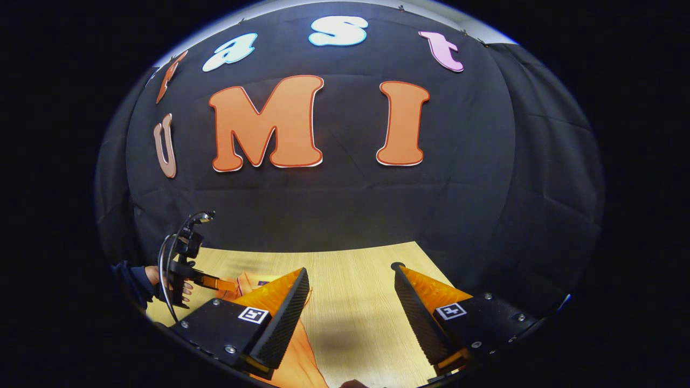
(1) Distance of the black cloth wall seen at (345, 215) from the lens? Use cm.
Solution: 57 centimetres
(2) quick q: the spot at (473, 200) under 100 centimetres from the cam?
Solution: yes
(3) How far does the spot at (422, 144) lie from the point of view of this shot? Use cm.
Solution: 49 centimetres
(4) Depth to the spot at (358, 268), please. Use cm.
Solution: 55 centimetres
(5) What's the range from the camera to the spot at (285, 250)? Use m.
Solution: 0.62 metres
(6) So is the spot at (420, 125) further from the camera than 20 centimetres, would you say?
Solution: yes
